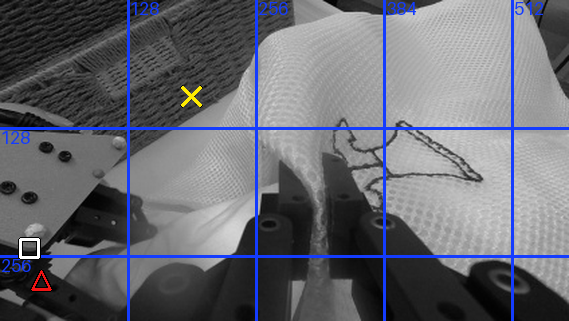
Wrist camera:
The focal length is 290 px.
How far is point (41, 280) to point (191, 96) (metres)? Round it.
0.24 meters
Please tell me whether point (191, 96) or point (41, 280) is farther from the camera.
point (191, 96)
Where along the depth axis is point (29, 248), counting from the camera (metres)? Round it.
0.10 meters
